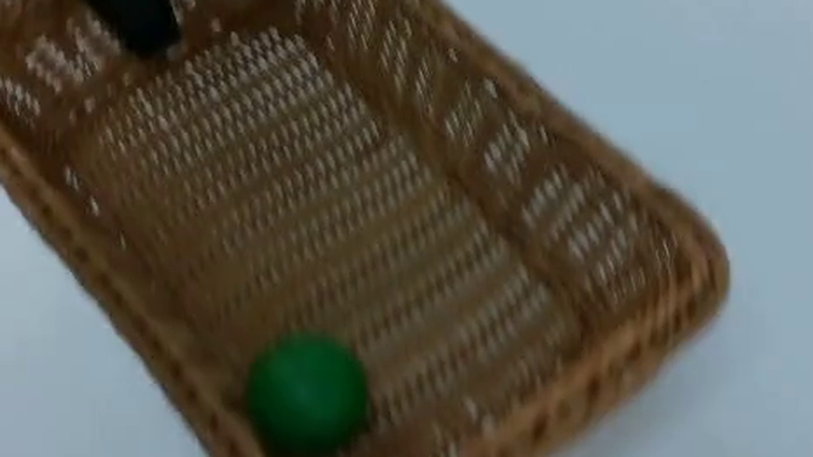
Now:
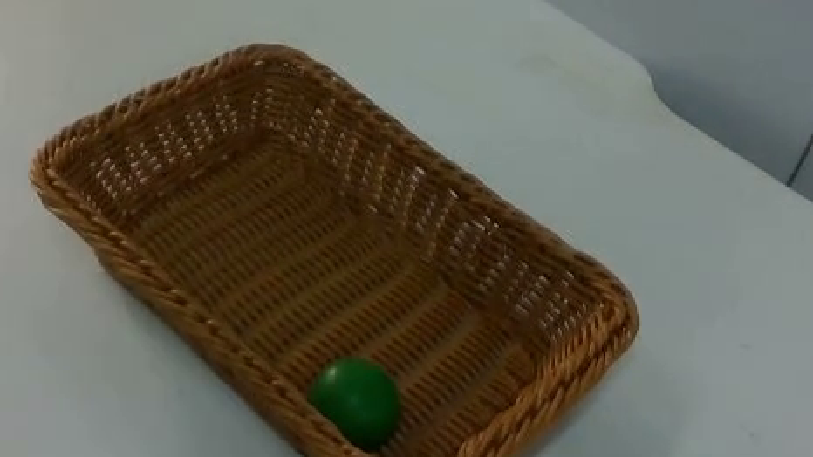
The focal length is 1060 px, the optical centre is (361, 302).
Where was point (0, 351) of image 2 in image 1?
hidden
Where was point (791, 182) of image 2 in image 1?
out of view
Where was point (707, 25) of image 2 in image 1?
out of view
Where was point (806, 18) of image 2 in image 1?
out of view
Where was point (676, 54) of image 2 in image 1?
out of view
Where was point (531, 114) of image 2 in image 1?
out of view
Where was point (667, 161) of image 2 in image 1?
out of view
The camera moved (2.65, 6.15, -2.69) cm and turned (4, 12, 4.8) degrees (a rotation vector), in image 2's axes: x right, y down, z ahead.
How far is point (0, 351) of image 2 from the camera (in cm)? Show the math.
In image 1: hidden, so can't triangulate
Depth by eye: about 55.2 cm
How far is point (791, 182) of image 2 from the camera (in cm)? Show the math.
In image 1: out of view, so can't triangulate
Depth by eye: about 74.3 cm
